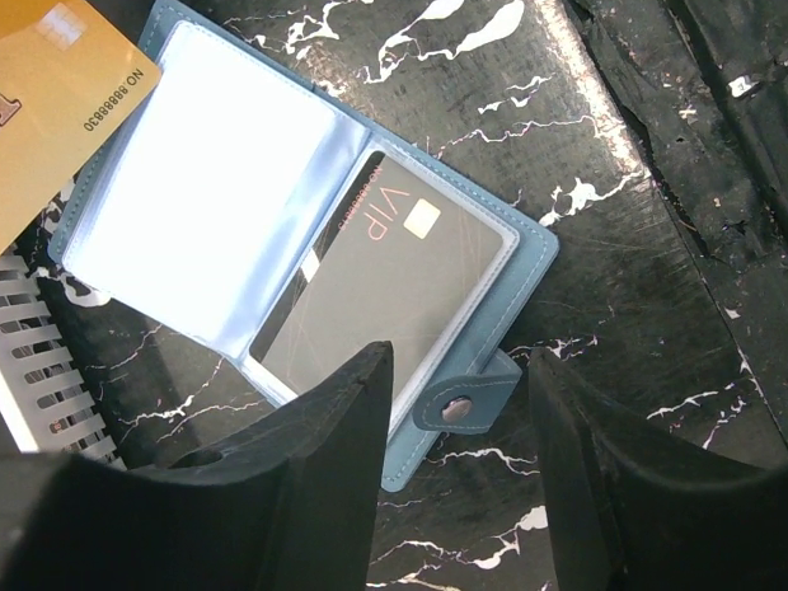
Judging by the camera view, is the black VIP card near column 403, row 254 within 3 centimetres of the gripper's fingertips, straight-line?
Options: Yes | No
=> No
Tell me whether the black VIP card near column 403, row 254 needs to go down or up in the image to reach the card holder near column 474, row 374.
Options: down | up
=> down
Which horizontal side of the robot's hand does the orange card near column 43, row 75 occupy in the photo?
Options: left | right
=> left
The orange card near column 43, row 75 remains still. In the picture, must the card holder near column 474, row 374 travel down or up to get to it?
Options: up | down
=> up
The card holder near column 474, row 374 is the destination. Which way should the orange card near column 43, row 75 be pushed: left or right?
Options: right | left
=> right
